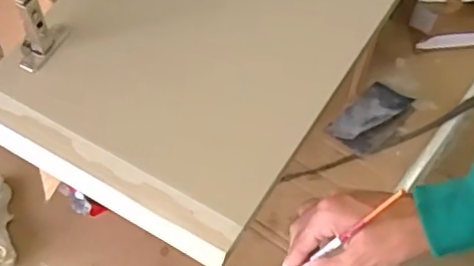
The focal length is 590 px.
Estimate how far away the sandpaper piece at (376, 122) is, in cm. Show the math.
Endpoints: (343, 145), (397, 91)
Actual span ~ 10.2 cm
Span in pixels = sqrt((397 - 343)**2 + (145 - 91)**2) = 76 px
Distance from the camera = focal length * actual span / span in pixels = 590 * 10.2 / 76 = 79.2 cm
